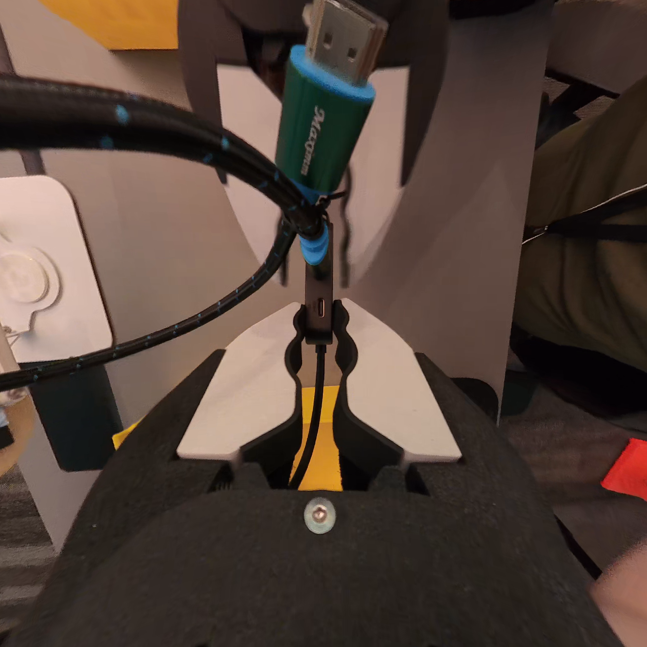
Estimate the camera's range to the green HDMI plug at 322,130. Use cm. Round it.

6 centimetres

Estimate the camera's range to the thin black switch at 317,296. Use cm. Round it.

12 centimetres

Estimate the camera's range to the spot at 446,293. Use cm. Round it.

37 centimetres

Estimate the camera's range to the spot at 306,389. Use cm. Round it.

39 centimetres

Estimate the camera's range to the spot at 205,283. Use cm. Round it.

36 centimetres

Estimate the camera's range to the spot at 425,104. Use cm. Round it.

11 centimetres

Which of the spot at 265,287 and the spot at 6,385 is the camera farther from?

the spot at 265,287

